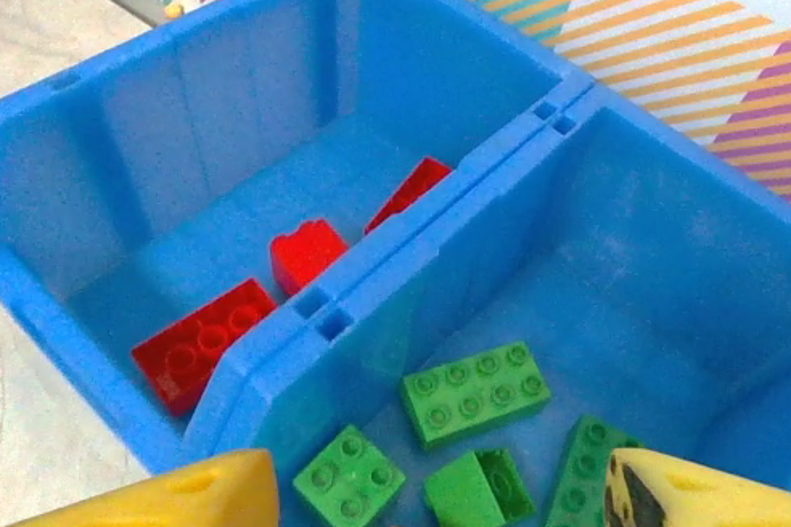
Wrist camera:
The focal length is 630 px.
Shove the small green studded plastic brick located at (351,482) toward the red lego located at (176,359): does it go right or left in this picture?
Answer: left
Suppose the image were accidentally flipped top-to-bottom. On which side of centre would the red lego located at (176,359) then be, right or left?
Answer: left
